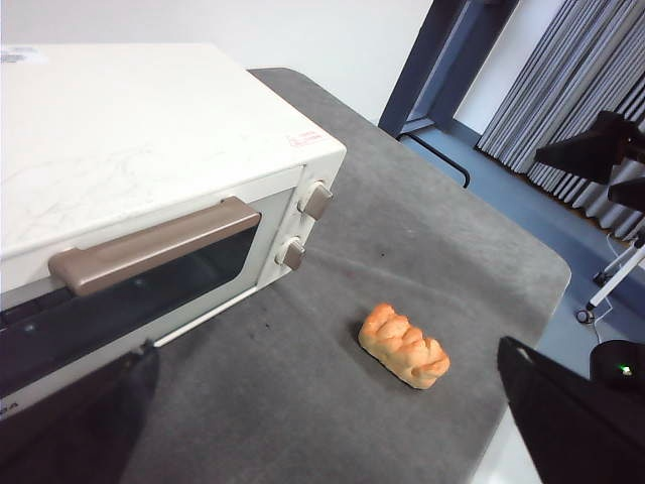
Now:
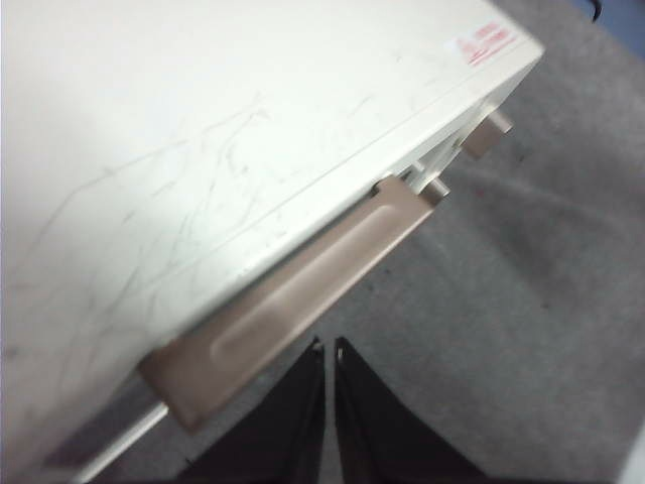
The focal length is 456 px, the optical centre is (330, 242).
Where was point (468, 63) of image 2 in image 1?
[291, 146]
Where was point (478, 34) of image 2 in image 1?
[300, 135]
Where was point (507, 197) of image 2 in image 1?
[370, 278]
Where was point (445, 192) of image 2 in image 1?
[302, 249]
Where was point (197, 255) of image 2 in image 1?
[93, 204]
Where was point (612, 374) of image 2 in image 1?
[458, 410]
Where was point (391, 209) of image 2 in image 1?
[228, 209]
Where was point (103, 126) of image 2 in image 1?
[47, 143]
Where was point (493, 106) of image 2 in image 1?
[320, 182]
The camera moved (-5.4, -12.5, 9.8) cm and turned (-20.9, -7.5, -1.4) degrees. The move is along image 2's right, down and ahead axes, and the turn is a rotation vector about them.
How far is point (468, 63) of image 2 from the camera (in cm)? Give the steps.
Same point in image 1: (291, 146)
Lens distortion: small
Without the rotation = (291, 146) rotated by (20.9, 7.5, 1.4) degrees = (355, -52)
Parallax in y = -52 - 63 = -115 px
Pixels from centre = -52 - 242 = -294 px
Depth = (focal length * move down - pixels from centre * move ahead) / parallax = (456 * (-12.5) - (-294) * 9.8) / (-115) = (-5700 - (-2881.2)) / (-115) = -2818.8 / (-115) = 24.5 cm
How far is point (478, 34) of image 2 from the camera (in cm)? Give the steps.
Same point in image 1: (300, 135)
Lens distortion: small
Without the rotation = (300, 135) rotated by (20.9, 7.5, 1.4) degrees = (366, -67)
Parallax in x = 366 - 478 = -112 px
Pixels from centre = 366 - 330 = 36 px
Depth = (focal length * move right - pixels from centre * move ahead) / parallax = (456 * (-5.4) - 36 * 9.8) / (-112) = (-2462.4 - 352.8) / (-112) = -2815.2 / (-112) = 25.1 cm
